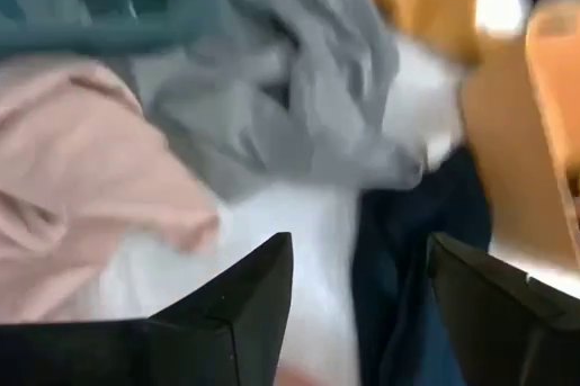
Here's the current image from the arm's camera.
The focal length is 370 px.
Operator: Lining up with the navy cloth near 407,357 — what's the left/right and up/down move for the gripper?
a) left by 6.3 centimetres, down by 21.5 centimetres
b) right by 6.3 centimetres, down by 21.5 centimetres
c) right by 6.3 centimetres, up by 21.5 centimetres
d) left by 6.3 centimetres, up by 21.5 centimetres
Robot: b
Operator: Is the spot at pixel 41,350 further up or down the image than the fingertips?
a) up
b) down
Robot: b
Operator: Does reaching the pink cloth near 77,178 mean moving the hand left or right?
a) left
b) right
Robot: a
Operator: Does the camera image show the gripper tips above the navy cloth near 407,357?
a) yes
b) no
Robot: a
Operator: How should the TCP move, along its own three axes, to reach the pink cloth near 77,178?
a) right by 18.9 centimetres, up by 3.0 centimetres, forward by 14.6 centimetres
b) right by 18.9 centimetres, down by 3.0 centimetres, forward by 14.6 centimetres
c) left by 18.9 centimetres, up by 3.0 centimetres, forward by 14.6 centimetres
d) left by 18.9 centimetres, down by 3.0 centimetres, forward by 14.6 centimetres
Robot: d
